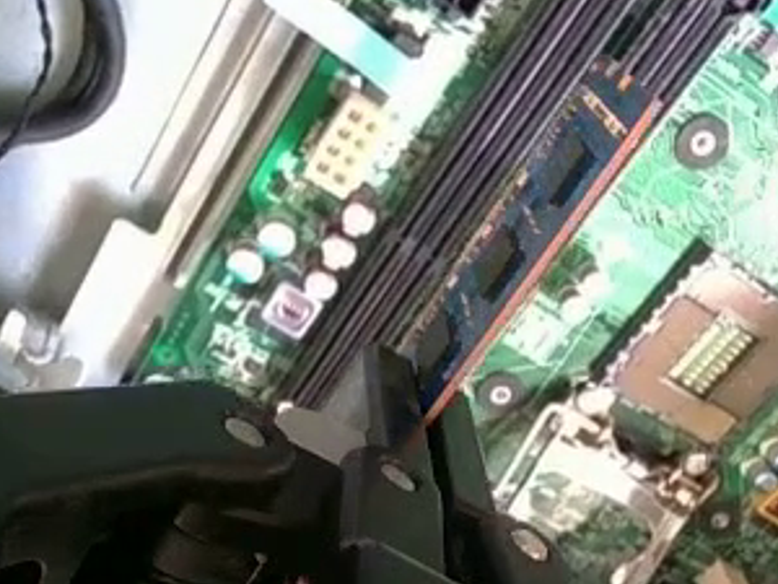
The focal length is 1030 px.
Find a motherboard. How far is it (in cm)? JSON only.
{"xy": [771, 182], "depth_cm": 23.0}
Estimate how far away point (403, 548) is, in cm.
10.5
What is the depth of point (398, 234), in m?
0.230
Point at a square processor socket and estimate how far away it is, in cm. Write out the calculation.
Position in the image: (727, 343)
Edges: (660, 417), (769, 292)
Size in the image = sqrt((769 - 660)**2 + (417 - 292)**2) = 166 px
Physical size ~ 4.0 cm
Depth = focal length * physical size / size in the image = 1030 * 4.0 / 166 = 24.8 cm
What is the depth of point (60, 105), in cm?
23.0
